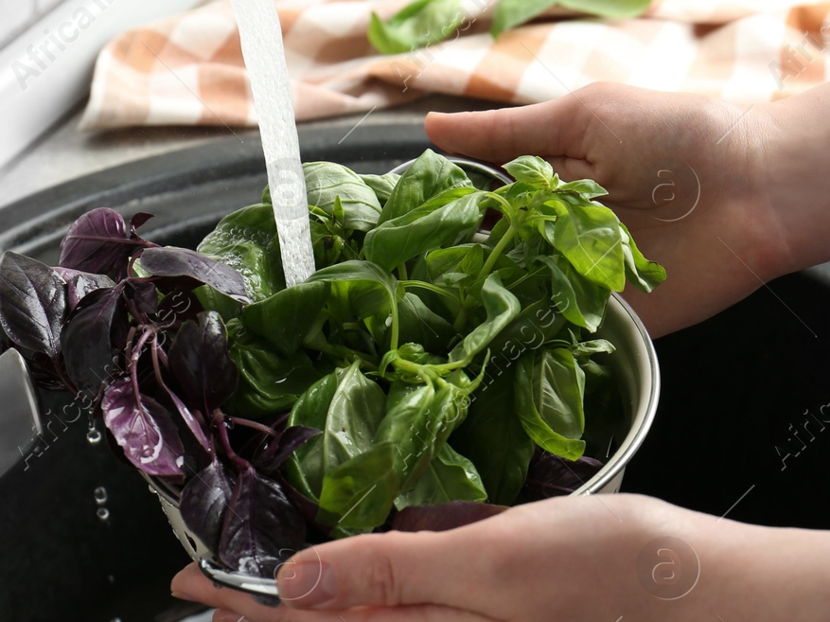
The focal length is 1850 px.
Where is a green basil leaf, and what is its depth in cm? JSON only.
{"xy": [496, 439], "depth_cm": 62.0}
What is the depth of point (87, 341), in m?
0.597
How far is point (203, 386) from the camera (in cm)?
59.1
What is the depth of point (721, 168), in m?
0.786
